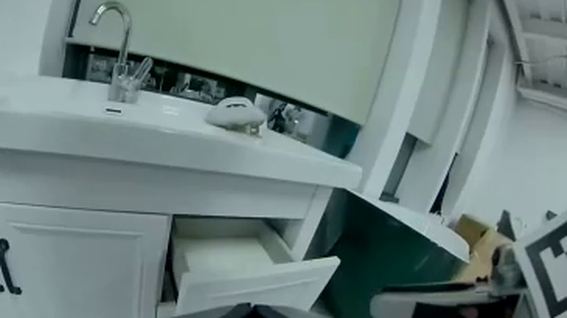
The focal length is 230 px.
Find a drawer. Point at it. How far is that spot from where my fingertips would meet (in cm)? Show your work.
Where the fingertips would meet: at (265, 298), depth ≈ 11.0 cm
Drawer: at (224, 261), depth ≈ 48.5 cm
Forward = object depth - fingertip depth = 48.5 - 11.0 = 37.5 cm
Right of the fingertips ≈ -6.1 cm
Down from the fingertips ≈ 9.7 cm
Distance = √(forward² + right² + down²) = √(37.5² + (-6.1)² + 9.7²) = 39.2 cm
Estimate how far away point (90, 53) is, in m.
0.782
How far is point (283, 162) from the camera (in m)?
0.381
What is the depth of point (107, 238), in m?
0.351
